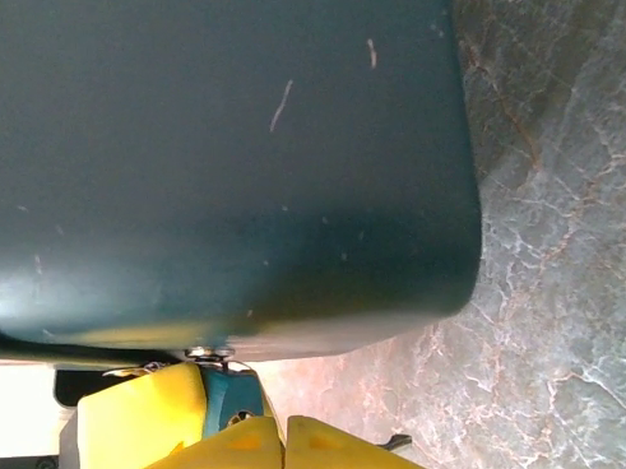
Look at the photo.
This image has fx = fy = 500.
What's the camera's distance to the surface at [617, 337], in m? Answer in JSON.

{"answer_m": 0.115}

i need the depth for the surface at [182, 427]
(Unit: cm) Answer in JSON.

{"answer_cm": 11.0}

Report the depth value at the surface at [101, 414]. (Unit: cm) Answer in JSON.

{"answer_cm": 12.0}

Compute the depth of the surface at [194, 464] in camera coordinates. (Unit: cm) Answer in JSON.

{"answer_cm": 7.0}

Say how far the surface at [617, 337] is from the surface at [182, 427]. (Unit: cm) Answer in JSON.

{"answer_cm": 10.1}

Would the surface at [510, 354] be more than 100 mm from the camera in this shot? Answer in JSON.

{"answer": true}

